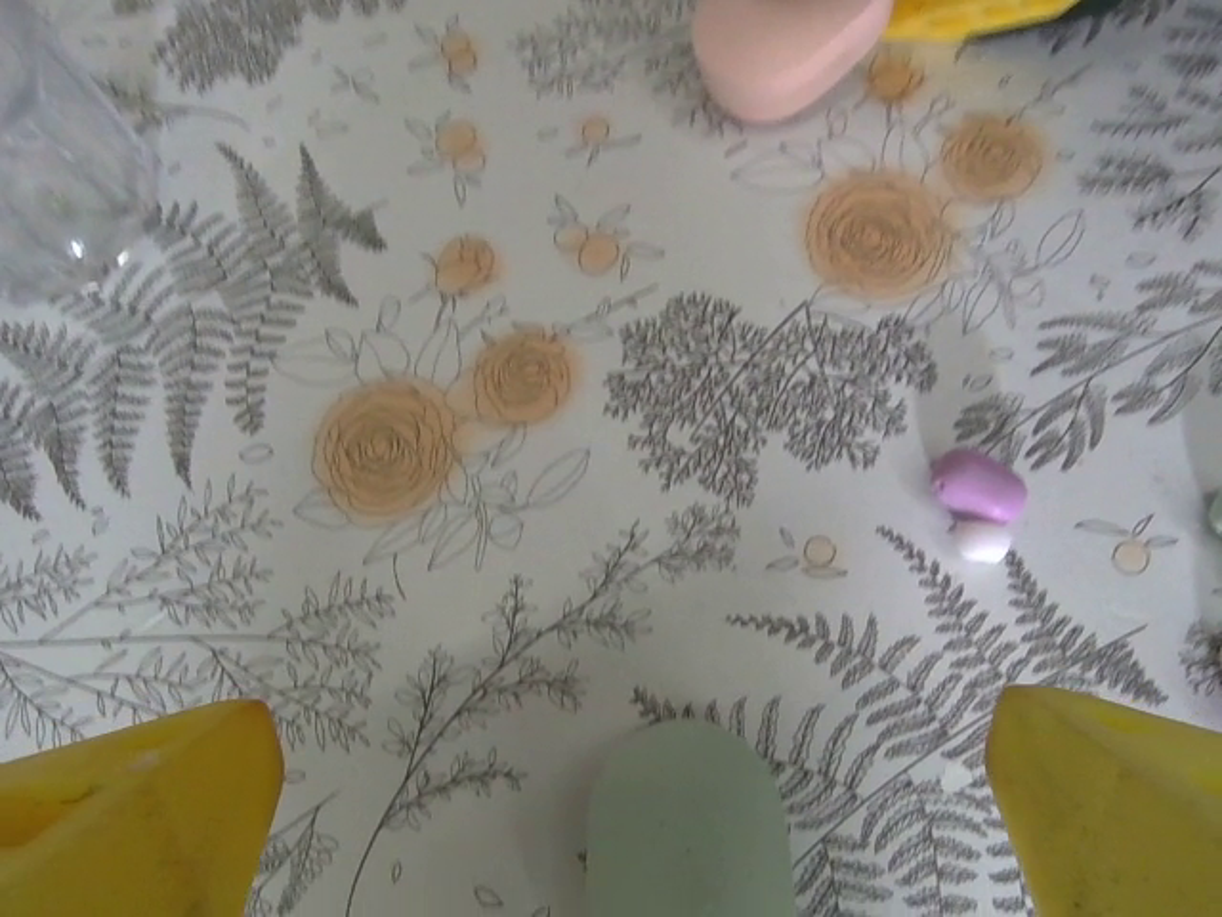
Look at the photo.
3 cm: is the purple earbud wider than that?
No.
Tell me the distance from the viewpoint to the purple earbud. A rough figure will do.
I'd estimate 17 cm.
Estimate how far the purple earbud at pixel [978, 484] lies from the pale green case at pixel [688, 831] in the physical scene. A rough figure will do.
Close to 10 cm.
